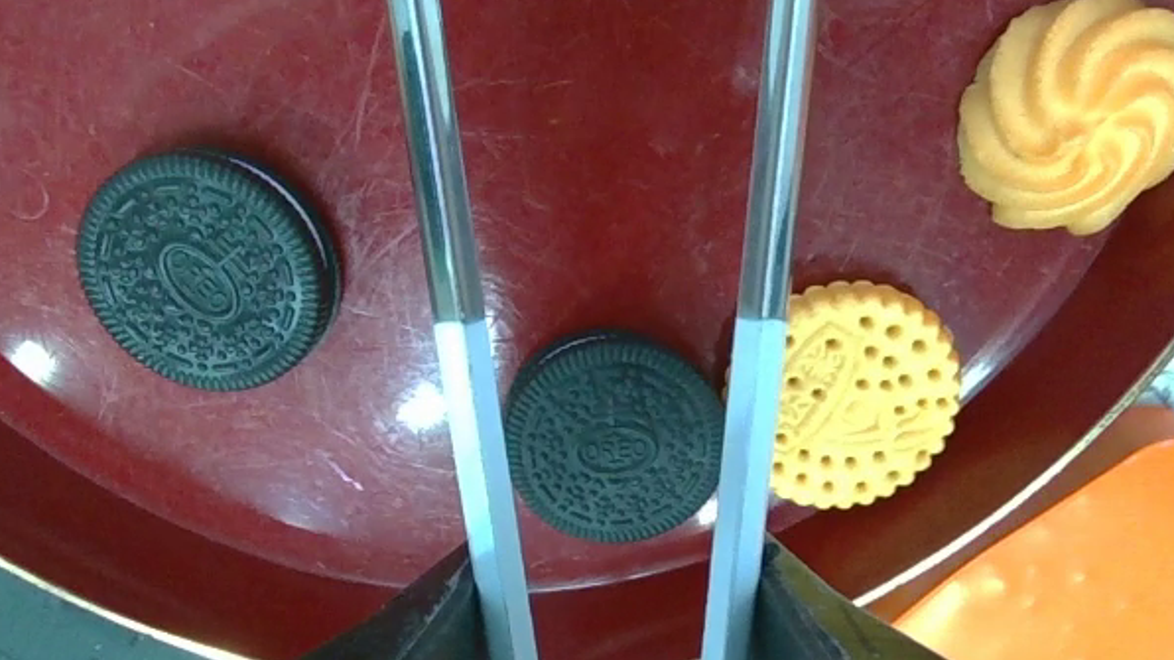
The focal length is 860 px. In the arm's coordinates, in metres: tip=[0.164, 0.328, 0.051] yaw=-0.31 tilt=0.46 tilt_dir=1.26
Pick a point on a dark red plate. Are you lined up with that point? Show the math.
Dark red plate: at (231, 515)
Where the gripper would land: (621, 472)
Error right in the image ≈ -0.089 m
Error up in the image ≈ -0.016 m
Image right, in the arm's axes = (cos(yaw), sin(yaw)) = (cos(-0.31), sin(-0.31)) = (0.952, -0.305)
Image up, in the arm's axes = (-sin(yaw), cos(yaw)) = (0.305, 0.952)
Move = error right · image right + error up · image up = -0.089 · (0.952, -0.305) + (-0.016) · (0.305, 0.952) = (-0.090, 0.012) m
Target = tip + move = (0.164, 0.328) + (-0.090, 0.012) = (0.074, 0.340) m
Length of the move = √((-0.090)² + 0.012²) = 0.091 m
Lined up (within 0.02 m)? 0.091 ≥ 0.02, so no
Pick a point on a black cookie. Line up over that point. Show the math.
Black cookie: at (613, 408)
Where the gripper would land: (621, 472)
Error right in the image ≈ -0.002 m
Error up in the image ≈ 0.012 m
Image right, in the arm's axes = (cos(yaw), sin(yaw)) = (cos(-0.31), sin(-0.31)) = (0.952, -0.305)
Image up, in the arm's axes = (-sin(yaw), cos(yaw)) = (0.305, 0.952)
Move = error right · image right + error up · image up = -0.002 · (0.952, -0.305) + 0.012 · (0.305, 0.952) = (0.002, 0.012) m
Target = tip + move = (0.164, 0.328) + (0.002, 0.012) = (0.166, 0.340) m
Length of the move = √(0.002² + 0.012²) = 0.012 m
Lined up before moving (within 0.02 m)? 0.012 < 0.02, so yes
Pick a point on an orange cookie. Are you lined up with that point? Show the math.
Orange cookie: at (869, 402)
Where the gripper would land: (621, 472)
Error right in the image ≈ 0.049 m
Error up in the image ≈ 0.014 m
Image right, in the arm's axes = (cos(yaw), sin(yaw)) = (cos(-0.31), sin(-0.31)) = (0.952, -0.305)
Image up, in the arm's axes = (-sin(yaw), cos(yaw)) = (0.305, 0.952)
Move = error right · image right + error up · image up = 0.049 · (0.952, -0.305) + 0.014 · (0.305, 0.952) = (0.051, -0.002) m
Target = tip + move = (0.164, 0.328) + (0.051, -0.002) = (0.215, 0.326) m
Length of the move = √(0.051² + (-0.002)²) = 0.051 m
Lined up (within 0.02 m)? 0.051 ≥ 0.02, so no
